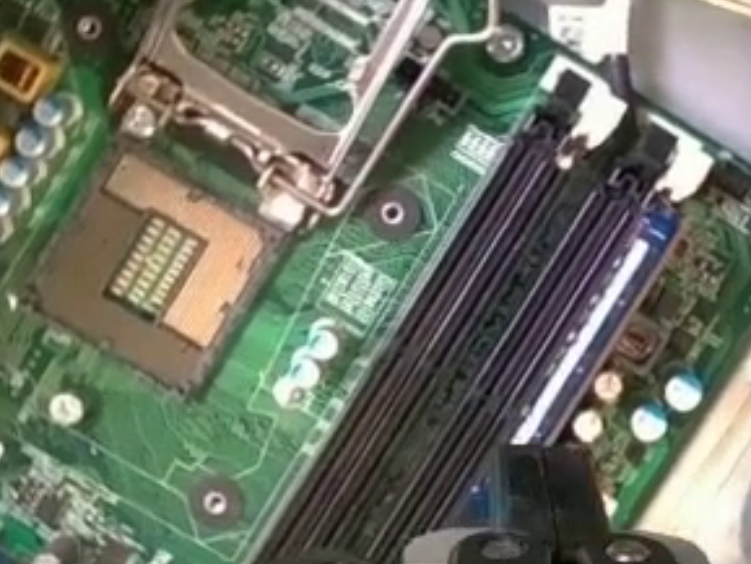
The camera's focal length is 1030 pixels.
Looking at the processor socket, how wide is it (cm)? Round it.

4

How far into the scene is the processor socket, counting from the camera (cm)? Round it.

22

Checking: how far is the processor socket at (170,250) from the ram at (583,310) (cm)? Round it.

9

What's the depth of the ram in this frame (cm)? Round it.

22

